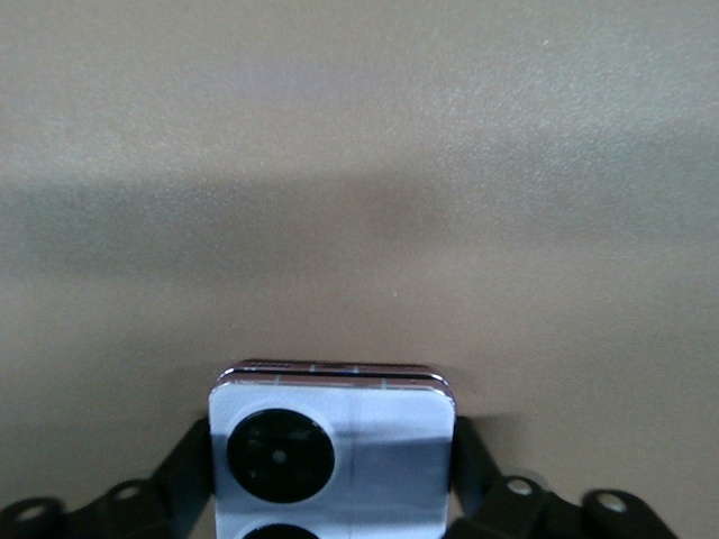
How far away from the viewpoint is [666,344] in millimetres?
134

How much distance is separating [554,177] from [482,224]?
0.024 m

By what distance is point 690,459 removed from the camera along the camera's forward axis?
14.3cm

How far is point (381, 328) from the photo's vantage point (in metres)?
0.137

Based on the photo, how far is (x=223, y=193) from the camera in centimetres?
12.9

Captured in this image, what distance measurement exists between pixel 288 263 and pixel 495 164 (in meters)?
0.068

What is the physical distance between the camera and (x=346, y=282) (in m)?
0.134

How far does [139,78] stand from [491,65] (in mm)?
99

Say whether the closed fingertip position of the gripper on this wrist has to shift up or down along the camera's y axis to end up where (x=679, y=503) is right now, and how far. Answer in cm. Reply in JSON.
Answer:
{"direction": "down", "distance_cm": 1.9}

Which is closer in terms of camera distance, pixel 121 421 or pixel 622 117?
pixel 622 117

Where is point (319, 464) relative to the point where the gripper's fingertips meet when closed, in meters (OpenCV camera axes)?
(-0.002, -0.003, -0.036)

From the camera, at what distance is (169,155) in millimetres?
128

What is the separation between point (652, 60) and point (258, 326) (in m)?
0.136

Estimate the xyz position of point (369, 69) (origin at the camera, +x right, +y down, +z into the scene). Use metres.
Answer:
(0.002, -0.056, 0.121)

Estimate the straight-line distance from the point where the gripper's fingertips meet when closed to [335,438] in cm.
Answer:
3.7

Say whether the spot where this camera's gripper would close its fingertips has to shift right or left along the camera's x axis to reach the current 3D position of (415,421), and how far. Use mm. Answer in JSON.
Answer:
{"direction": "right", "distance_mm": 26}

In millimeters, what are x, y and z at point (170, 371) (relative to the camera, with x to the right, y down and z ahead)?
(-63, 33, 142)

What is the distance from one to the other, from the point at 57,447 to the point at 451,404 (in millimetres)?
136

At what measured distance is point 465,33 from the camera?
0.118 meters

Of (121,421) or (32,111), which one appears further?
(121,421)

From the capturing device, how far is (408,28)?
0.387ft

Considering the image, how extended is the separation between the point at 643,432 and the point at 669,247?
0.202ft

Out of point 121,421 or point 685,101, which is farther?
point 121,421

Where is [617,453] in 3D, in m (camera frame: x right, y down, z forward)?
(0.085, 0.060, 0.143)

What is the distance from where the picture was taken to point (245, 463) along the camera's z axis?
0.128 m
